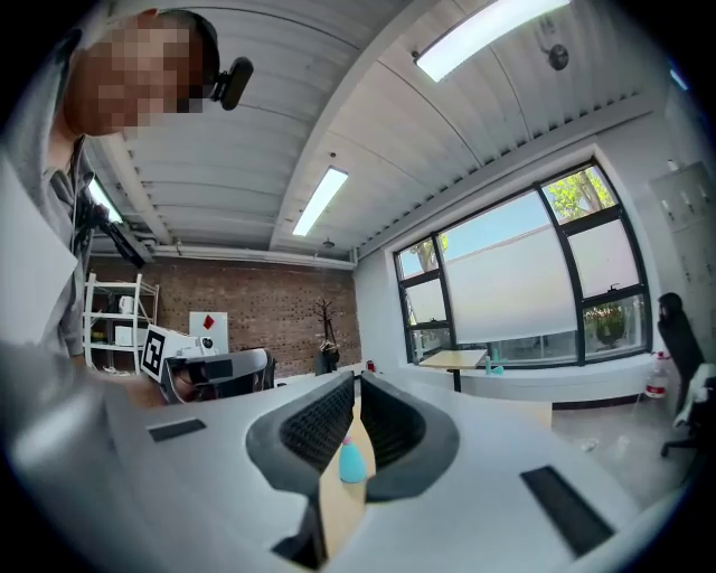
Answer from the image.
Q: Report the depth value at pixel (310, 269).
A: Around 135.5 in.
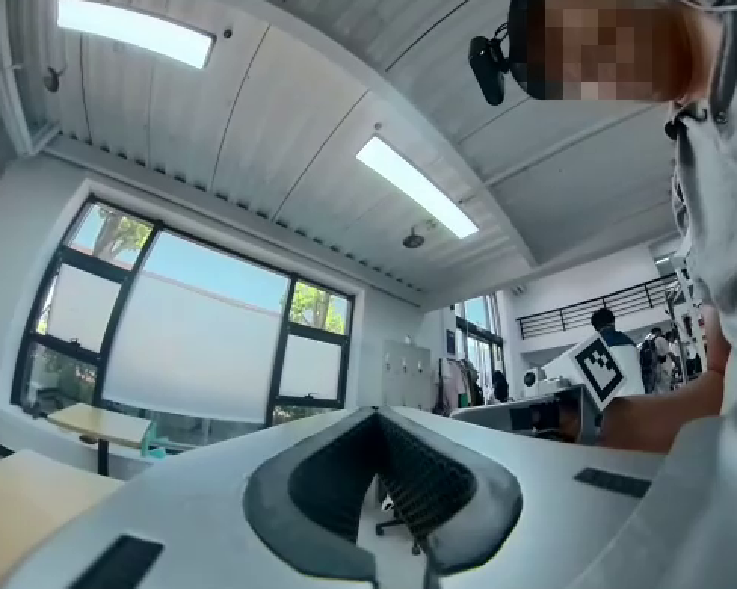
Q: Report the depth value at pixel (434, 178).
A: Around 69.9 in.
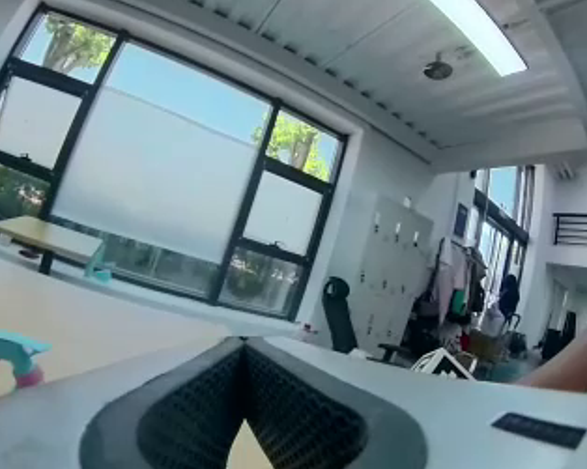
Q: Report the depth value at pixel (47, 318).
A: Around 20.2 in.
